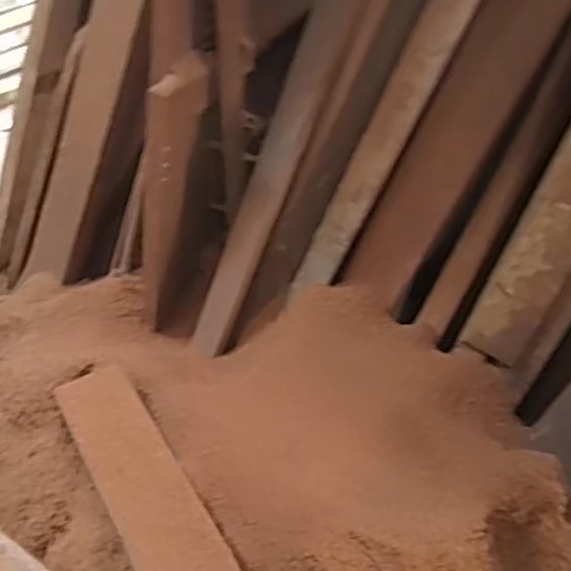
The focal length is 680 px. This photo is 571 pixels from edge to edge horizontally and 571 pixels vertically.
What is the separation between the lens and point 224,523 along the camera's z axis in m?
1.04

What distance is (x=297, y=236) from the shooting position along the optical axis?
129.8 cm

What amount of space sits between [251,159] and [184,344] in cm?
45.8

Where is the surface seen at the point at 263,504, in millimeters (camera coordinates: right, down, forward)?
(-37, 345, 1040)

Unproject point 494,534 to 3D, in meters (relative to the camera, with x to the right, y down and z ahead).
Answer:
(0.294, 0.359, 0.976)

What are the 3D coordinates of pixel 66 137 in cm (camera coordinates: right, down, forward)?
(-51.8, -34.0, 159.3)

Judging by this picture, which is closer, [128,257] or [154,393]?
[154,393]

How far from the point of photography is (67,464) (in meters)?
1.18

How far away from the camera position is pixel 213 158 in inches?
53.88

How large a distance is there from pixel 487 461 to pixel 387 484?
0.15 m

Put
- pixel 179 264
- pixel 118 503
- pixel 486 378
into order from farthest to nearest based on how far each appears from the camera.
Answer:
pixel 179 264 → pixel 486 378 → pixel 118 503

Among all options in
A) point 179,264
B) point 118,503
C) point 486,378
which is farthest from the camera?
point 179,264

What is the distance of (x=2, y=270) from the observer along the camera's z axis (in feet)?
7.35

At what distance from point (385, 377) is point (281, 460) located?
235 mm

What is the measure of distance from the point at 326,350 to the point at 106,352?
0.50 metres

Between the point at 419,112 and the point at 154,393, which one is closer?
the point at 419,112

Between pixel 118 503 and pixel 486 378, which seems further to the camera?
pixel 486 378

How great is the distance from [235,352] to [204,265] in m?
0.23

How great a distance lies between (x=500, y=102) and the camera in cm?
108.2

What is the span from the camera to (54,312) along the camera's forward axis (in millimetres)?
1609

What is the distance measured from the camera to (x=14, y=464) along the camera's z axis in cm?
122.6

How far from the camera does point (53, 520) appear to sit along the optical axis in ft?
3.61

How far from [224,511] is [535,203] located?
2.200ft
